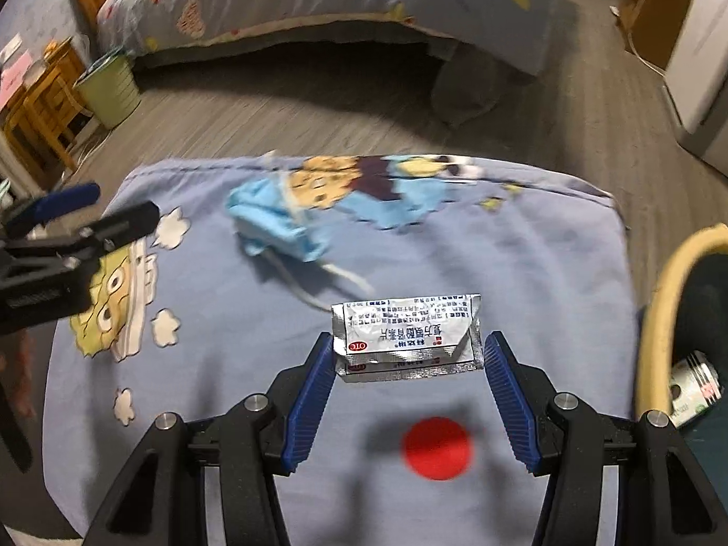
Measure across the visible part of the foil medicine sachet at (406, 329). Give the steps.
Actual size: about 3.1 cm
Endpoints: (405, 298), (410, 378)
Apparent size = sqrt((410 - 405)^2 + (378 - 298)^2) = 80 px
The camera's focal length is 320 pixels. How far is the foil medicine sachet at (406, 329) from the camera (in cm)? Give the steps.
Distance = focal length * actual size / apparent size = 320 * 3.1 / 80 = 12.4 cm
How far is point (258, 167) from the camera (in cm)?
24.5
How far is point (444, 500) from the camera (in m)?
0.14
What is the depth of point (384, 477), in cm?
14.6
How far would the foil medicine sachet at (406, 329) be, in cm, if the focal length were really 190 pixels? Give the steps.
Distance = focal length * actual size / apparent size = 190 * 3.1 / 80 = 7.4 cm
